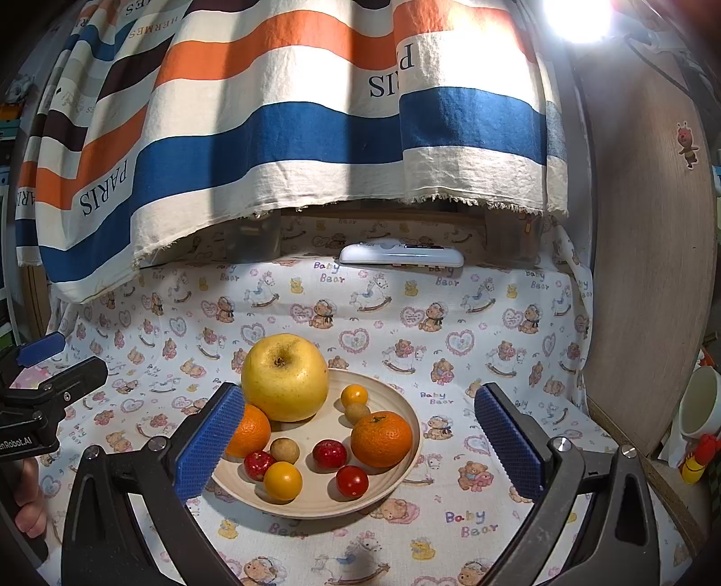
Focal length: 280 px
Of the point at (549, 258) and the point at (285, 530), the lower depth value goes to the point at (285, 530).
Looking through the camera, the point at (373, 133) is about 305 millimeters away.
The photo places the point at (257, 434) at a depth of 196 millimeters.
The point at (461, 422) sits 255 millimeters from the camera.
Along the camera's viewing axis, the point at (430, 334) is 329 millimeters out.
